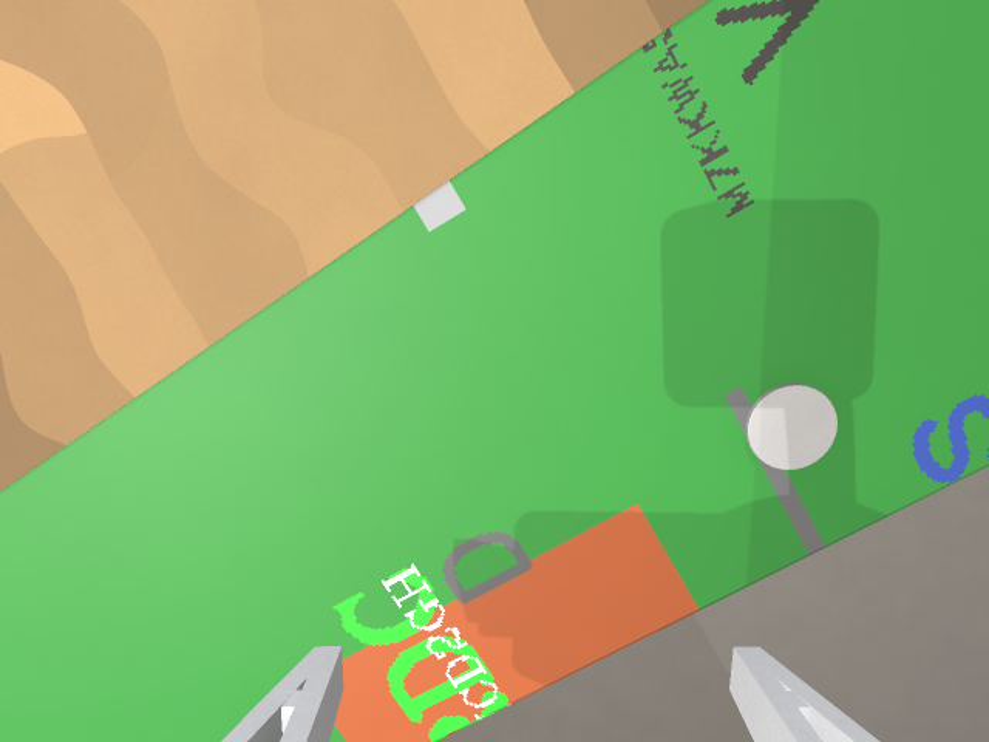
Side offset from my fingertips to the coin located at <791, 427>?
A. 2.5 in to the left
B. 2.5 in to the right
B. 2.5 in to the right
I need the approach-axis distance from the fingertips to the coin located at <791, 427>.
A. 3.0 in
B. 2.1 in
B. 2.1 in
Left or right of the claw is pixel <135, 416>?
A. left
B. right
A. left
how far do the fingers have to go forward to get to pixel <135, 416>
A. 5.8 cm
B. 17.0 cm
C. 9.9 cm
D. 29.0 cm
A. 5.8 cm
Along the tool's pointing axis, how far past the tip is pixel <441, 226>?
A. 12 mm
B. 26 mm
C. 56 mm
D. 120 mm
C. 56 mm
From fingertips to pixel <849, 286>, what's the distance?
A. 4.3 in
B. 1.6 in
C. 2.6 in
A. 4.3 in
